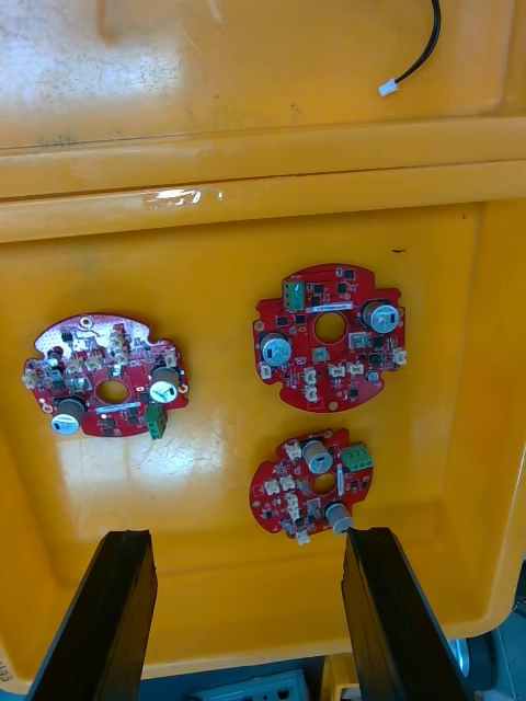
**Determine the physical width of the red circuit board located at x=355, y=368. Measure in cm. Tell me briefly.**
The red circuit board located at x=355, y=368 is approximately 9.2 centimetres in width.

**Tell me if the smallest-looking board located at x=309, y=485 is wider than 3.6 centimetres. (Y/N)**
Y.

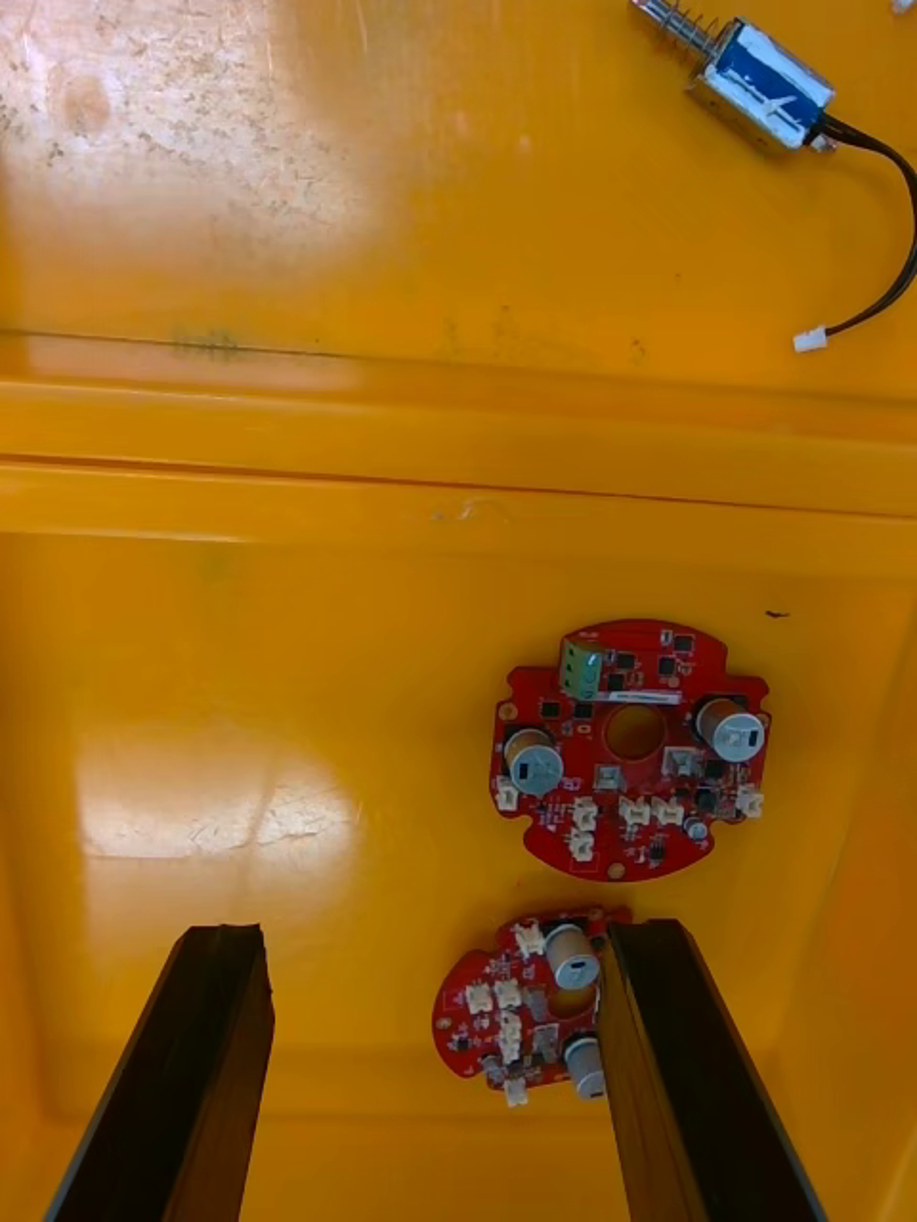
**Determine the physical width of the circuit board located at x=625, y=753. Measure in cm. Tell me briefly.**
The circuit board located at x=625, y=753 is approximately 9.0 centimetres in width.

